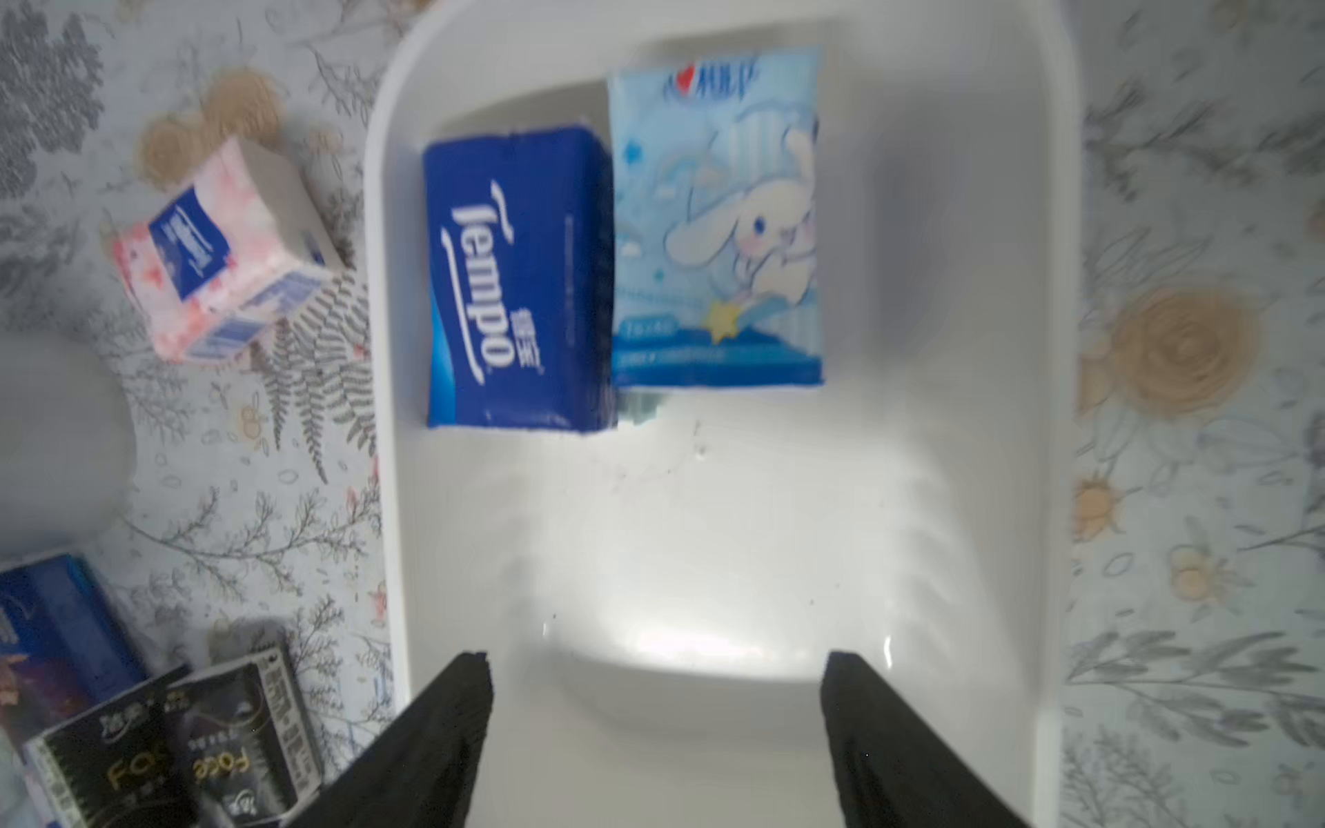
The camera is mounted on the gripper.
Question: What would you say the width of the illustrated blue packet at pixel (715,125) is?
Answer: 4.6 centimetres

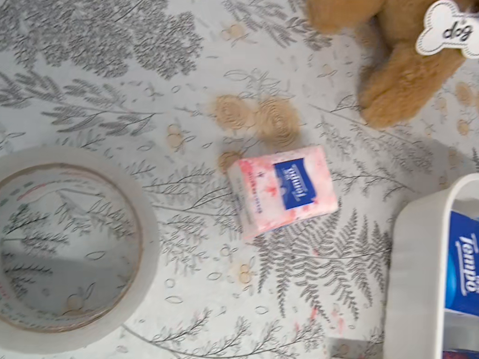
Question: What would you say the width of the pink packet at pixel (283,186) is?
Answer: 4.8 centimetres

